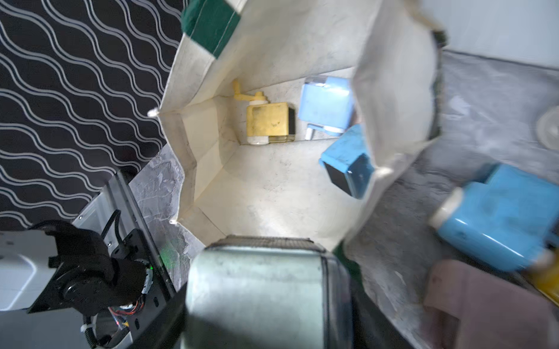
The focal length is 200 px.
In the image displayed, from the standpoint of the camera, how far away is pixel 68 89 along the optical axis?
381 millimetres

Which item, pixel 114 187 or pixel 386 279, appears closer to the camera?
pixel 386 279

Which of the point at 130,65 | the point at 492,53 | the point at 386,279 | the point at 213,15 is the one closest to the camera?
the point at 213,15

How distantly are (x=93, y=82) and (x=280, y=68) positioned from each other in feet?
1.306

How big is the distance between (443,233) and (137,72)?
1.983 ft

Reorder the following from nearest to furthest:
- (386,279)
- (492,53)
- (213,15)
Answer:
1. (213,15)
2. (386,279)
3. (492,53)

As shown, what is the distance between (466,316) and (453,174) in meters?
0.161

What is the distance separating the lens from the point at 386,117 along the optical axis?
14.9 cm

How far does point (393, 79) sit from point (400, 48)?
2.2cm

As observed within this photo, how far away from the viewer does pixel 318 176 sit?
1.007ft

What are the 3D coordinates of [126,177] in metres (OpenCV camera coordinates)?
(-0.387, 0.008, 0.493)

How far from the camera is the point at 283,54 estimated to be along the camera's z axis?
0.286 m

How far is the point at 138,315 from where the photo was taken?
1.008 feet

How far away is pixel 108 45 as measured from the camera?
391 millimetres

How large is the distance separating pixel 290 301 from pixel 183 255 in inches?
13.25

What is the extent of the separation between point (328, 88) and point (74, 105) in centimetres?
50.2

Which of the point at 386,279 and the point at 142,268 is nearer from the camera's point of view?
the point at 386,279

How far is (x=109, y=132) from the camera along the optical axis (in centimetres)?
45.5

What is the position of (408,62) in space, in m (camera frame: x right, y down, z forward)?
(0.103, -0.084, 0.164)

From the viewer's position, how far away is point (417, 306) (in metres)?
0.221

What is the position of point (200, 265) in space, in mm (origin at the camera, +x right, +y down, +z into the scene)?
(-28, 30, 69)

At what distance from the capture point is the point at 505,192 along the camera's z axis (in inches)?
7.53
